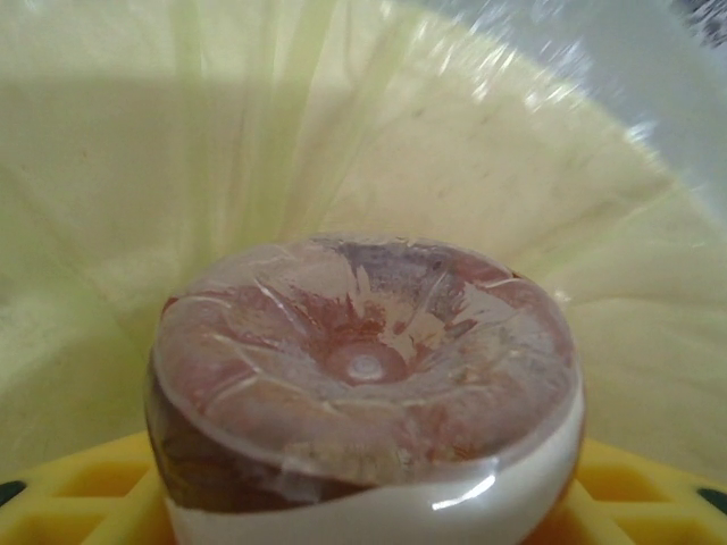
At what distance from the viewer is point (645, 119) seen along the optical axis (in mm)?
117

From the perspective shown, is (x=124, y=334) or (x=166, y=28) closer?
(x=166, y=28)

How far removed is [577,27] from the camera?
0.112 m

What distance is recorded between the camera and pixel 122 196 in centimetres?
16.4

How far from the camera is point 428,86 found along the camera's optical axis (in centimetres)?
13.4

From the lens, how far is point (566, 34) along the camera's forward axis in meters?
0.114

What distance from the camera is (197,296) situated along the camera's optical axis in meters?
0.075

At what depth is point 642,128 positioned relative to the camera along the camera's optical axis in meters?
0.118

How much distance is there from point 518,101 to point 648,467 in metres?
0.099

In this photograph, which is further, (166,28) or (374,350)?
(166,28)

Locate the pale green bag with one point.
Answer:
[478, 169]

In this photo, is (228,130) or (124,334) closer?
(228,130)

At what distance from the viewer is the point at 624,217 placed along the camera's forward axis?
130 mm

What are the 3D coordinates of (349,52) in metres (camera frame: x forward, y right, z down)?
(0.131, -0.002, -0.066)

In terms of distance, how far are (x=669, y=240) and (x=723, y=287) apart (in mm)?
17

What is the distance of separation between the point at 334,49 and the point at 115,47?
0.059 m

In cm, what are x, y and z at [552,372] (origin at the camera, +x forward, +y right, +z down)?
(6.5, 2.9, 1.4)
